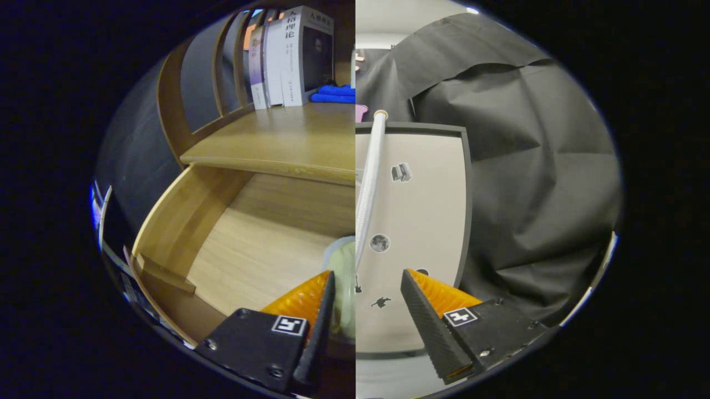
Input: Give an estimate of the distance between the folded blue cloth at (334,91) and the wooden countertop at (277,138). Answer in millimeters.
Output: About 175 mm.
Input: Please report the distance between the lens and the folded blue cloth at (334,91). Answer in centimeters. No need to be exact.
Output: About 24 cm.
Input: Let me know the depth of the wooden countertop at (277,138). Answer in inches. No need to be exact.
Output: About 5 in.
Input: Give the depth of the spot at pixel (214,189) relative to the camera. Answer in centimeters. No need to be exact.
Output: About 20 cm.
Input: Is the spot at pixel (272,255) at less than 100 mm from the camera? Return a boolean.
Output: False
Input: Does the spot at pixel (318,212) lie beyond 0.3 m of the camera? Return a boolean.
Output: False
